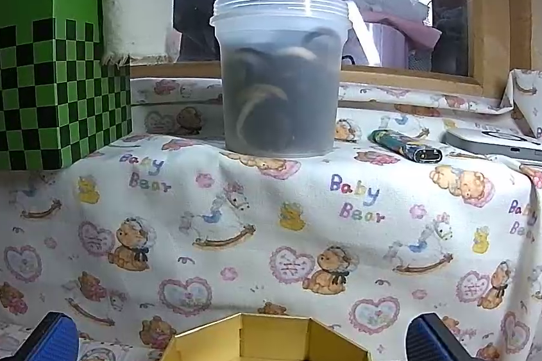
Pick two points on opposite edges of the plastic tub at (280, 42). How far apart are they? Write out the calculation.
True span ≈ 7.7 cm
Edges: (222, 74), (339, 74)
Apparent span = 339 - 222 = 117 px
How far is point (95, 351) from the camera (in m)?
0.266
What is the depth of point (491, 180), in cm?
22.0
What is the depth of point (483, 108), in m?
0.316
